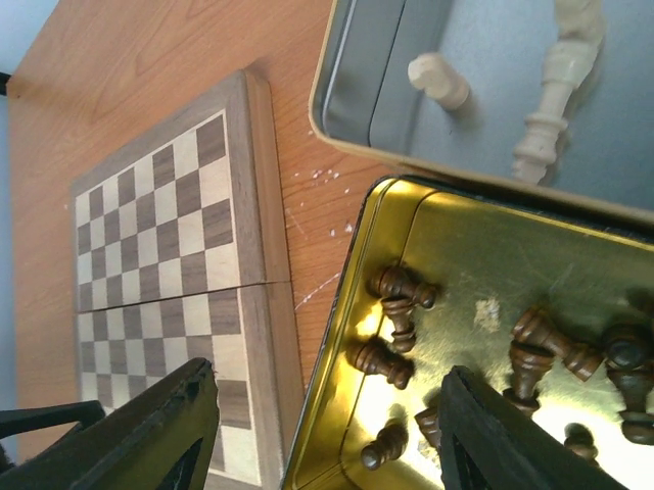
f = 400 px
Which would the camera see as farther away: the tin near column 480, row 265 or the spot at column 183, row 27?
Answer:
Of the tin near column 480, row 265 and the spot at column 183, row 27, the one sitting further away is the spot at column 183, row 27.
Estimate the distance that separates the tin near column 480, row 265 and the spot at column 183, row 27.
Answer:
The distance of the tin near column 480, row 265 from the spot at column 183, row 27 is about 12.9 in.
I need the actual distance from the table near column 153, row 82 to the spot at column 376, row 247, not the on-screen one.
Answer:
Measured point to point, the table near column 153, row 82 and the spot at column 376, row 247 are 12.2 in apart.
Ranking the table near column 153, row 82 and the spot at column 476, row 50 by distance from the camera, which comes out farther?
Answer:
Of the pair the table near column 153, row 82 and the spot at column 476, row 50, the one farther out is the table near column 153, row 82.
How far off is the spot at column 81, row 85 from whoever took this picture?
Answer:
The camera sees the spot at column 81, row 85 at a depth of 19.1 in.
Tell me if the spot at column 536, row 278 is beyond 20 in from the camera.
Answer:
nope
